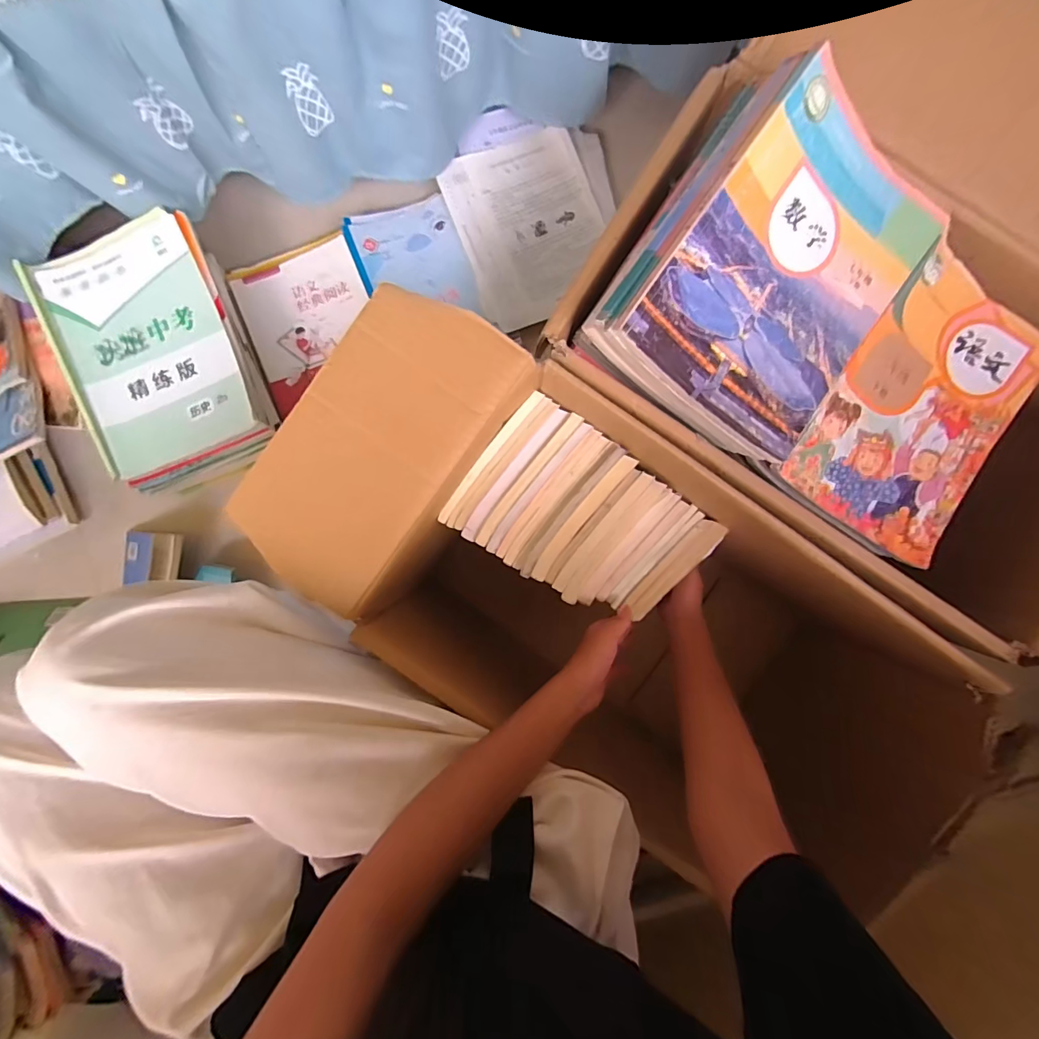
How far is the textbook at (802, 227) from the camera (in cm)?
37.6
